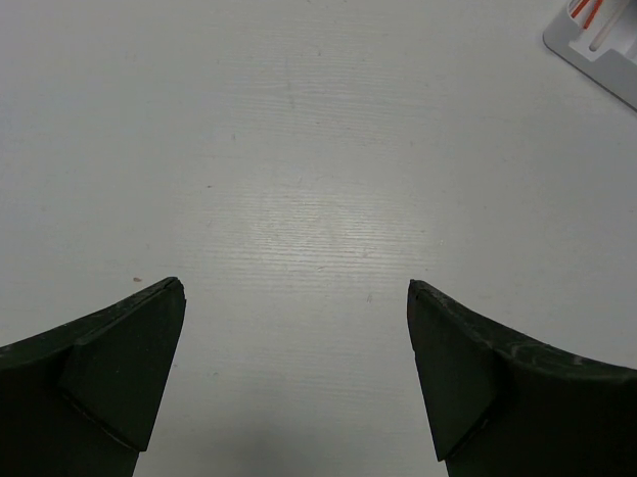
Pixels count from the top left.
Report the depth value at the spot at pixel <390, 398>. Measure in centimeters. about 33.4cm
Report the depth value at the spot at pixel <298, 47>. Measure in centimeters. about 39.4cm
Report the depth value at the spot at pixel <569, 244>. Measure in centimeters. about 37.2cm
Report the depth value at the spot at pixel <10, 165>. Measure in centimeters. about 35.0cm
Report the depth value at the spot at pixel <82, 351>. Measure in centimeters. about 8.2cm
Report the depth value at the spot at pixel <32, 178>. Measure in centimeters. about 35.0cm
